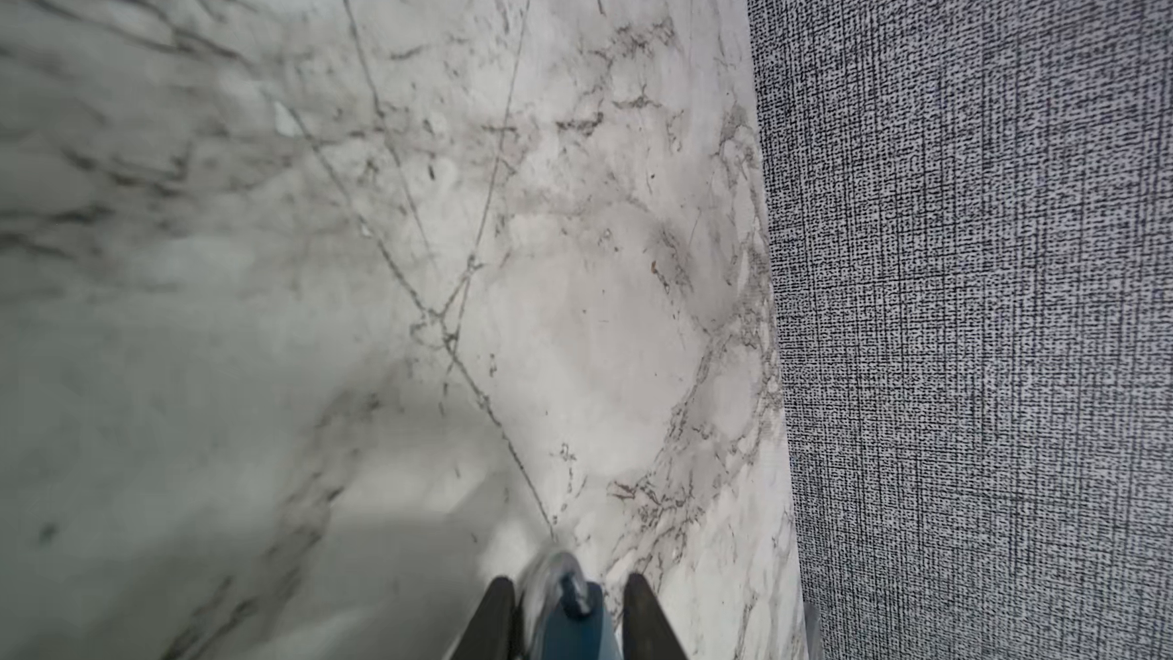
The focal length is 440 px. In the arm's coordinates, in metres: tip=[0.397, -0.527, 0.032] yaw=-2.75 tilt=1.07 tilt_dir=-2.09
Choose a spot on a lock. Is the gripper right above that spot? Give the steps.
Lock: at (575, 655)
Spot straight below the gripper: (561, 603)
Error right in the image ≈ -0.005 m, ignoring height (the point only appears right of the landing spot because of the viewpoint)
Error up in the image ≈ -0.006 m
Image right, in the arm's axes = (cos(yaw), sin(yaw)) = (cos(-2.75), sin(-2.75)) = (-0.924, -0.382)
Image up, in the arm's axes = (-sin(yaw), cos(yaw)) = (0.382, -0.924)
Move = error right × image right + error up × image up = -0.005 × (-0.924, -0.382) + (-0.006) × (0.382, -0.924) = (0.002, 0.007) m
Target = tip + move = (0.397, -0.527) + (0.002, 0.007) = (0.399, -0.520) m
Distance to move = √(0.002² + 0.007²) = 0.007 m
Lined up (within 0.02 m)? 0.007 < 0.02, so yes
